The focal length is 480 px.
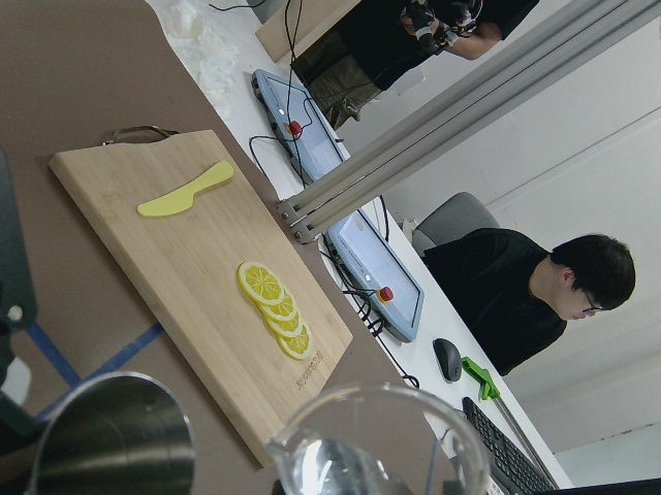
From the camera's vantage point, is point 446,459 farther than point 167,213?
No

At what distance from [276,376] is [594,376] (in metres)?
2.342

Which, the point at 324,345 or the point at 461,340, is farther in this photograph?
the point at 461,340

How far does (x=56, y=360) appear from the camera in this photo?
0.336m

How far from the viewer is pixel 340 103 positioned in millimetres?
1662

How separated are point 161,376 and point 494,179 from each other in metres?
2.287

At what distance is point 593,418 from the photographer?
6.952 feet

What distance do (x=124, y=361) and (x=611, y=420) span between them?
2262mm

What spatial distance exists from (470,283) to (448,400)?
1.747ft

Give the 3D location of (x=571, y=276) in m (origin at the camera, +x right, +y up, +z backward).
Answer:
(0.680, -0.088, -1.353)

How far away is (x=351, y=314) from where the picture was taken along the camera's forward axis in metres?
0.691

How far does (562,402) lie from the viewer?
2309mm

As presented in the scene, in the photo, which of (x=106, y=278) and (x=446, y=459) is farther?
(x=106, y=278)

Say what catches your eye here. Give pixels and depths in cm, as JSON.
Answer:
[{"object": "jigger", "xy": [107, 449], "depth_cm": 14.8}]

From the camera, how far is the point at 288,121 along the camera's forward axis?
1.039 m

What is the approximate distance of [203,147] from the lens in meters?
0.573

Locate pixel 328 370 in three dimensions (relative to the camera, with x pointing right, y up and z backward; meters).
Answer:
(-0.003, -0.145, -0.555)

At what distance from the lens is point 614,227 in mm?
2310
